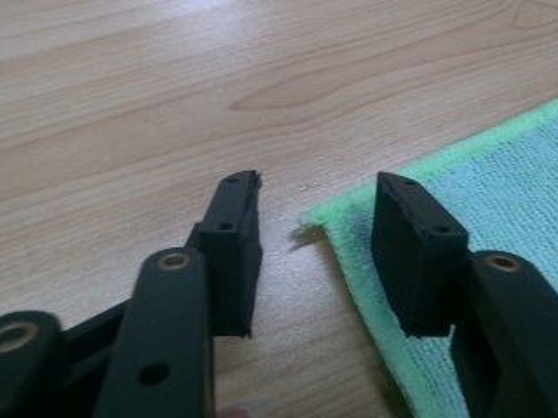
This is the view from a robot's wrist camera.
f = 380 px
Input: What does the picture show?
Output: Two black gripper fingers are open around the corner of a blue-green cloth with a bright green edge on a light wood-grain surface.
Input: Which of point [250, 197] or the cloth at [532, 175] is the shorter distance from the camera?
Output: point [250, 197]
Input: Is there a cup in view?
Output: No, there is no cup in view.
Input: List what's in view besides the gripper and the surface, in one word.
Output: Cloth
Input: Give me the range from the camera to point [159, 235]. Give it in metres. Just the number.
Output: 0.110
